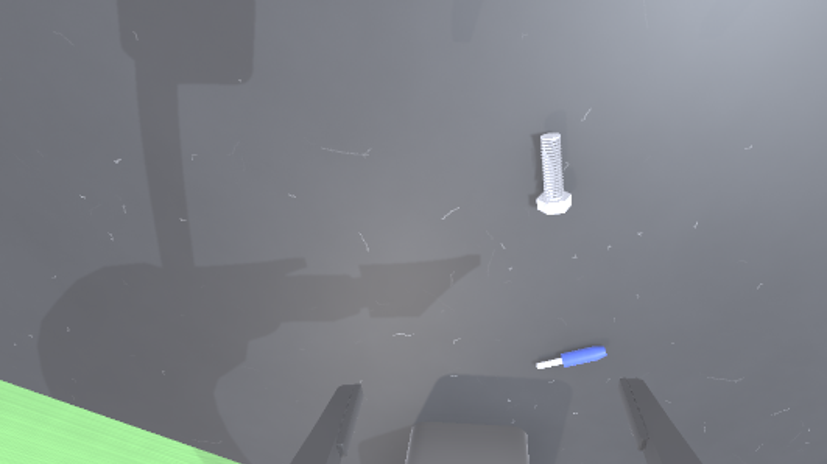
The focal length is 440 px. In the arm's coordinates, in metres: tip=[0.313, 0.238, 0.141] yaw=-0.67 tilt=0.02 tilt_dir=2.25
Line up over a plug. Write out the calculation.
Plug: pixel (575, 357)
Spot straight below the gripper: (490, 232)
Gap right in the image ≈ 0.055 m
Gap up in the image ≈ -0.089 m
Image right, in the arm's axes = (cos(yaw), sin(yaw)) = (cos(-0.67), sin(-0.67)) = (0.784, -0.621)
Image up, in the arm's axes = (-sin(yaw), cos(yaw)) = (0.621, 0.784)
Move = gap right · image right + gap up · image up = 0.055 · (0.784, -0.621) + (-0.089) · (0.621, 0.784) = (-0.012, -0.104) m
Target = tip + move = (0.313, 0.238) + (-0.012, -0.104) = (0.301, 0.134) m
Length of the move = √((-0.012)² + (-0.104)²) = 0.105 m
Lined up already (within 0.02 m)? 0.105 ≥ 0.02, so no
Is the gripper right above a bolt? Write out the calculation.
Bolt: pixel (553, 176)
Spot straight below the gripper: (490, 232)
Gap right in the image ≈ 0.032 m
Gap up in the image ≈ 0.035 m
Image right, in the arm's axes = (cos(yaw), sin(yaw)) = (cos(-0.67), sin(-0.67)) = (0.784, -0.621)
Image up, in the arm's axes = (-sin(yaw), cos(yaw)) = (0.621, 0.784)
Move = gap right · image right + gap up · image up = 0.032 · (0.784, -0.621) + 0.035 · (0.621, 0.784) = (0.047, 0.008) m
Target = tip + move = (0.313, 0.238) + (0.047, 0.008) = (0.360, 0.246) m
Length of the move = √(0.047² + 0.008²) = 0.048 m
Lined up (within 0.02 m)? 0.048 ≥ 0.02, so no
